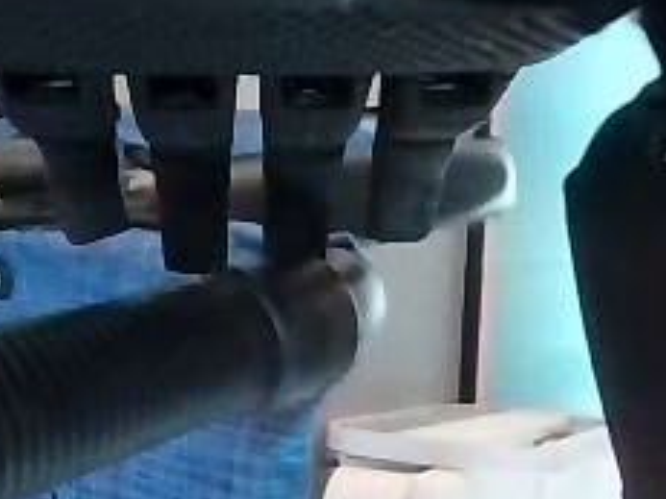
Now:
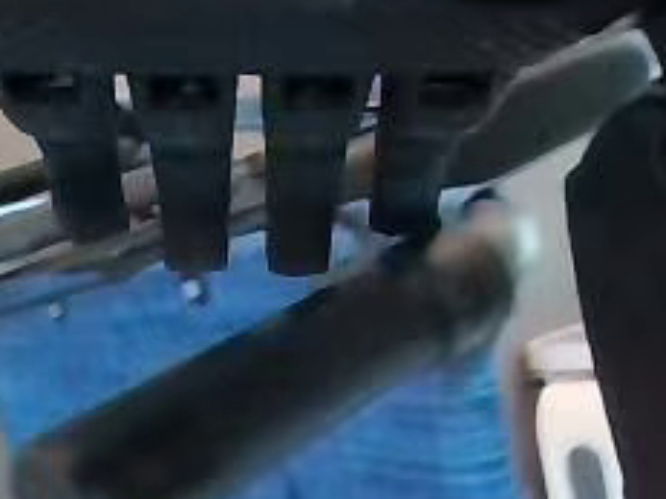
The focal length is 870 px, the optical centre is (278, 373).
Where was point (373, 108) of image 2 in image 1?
on the gripper
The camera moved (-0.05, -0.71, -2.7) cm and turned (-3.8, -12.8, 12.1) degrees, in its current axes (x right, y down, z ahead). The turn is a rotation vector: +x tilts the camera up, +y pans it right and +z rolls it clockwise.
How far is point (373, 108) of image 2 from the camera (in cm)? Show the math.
Match in image 1: it moves with the camera, so can't triangulate
Depth ≈ 11.2 cm
